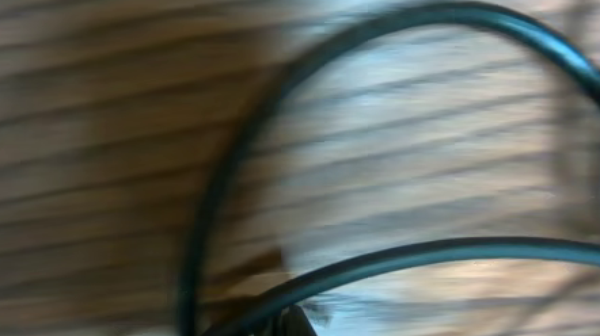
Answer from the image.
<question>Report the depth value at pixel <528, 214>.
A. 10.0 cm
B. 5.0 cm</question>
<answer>A</answer>
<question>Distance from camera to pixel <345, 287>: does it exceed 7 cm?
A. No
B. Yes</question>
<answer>B</answer>
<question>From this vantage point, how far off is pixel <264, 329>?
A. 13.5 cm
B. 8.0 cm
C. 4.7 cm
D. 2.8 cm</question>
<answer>B</answer>
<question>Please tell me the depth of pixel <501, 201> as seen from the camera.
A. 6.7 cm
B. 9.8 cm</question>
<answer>B</answer>
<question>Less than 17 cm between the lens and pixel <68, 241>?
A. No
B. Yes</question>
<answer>B</answer>
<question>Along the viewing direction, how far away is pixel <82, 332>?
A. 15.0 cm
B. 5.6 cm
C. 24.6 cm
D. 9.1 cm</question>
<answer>D</answer>
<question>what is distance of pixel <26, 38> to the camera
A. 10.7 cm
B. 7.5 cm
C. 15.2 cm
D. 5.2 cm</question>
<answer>B</answer>
